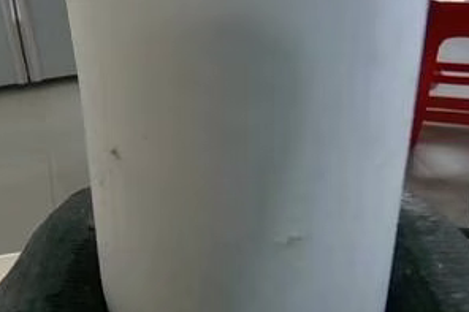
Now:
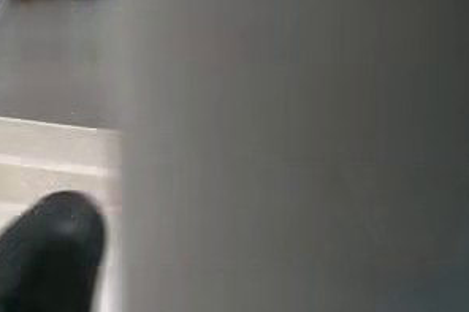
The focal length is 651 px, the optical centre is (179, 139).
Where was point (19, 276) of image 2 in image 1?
on the gripper
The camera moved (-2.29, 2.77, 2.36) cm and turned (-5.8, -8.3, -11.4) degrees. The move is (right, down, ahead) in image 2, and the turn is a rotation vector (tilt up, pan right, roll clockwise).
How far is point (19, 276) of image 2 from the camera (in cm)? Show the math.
Match in image 1: it moves with the camera, so can't triangulate
Estimated depth ~ 8.0 cm
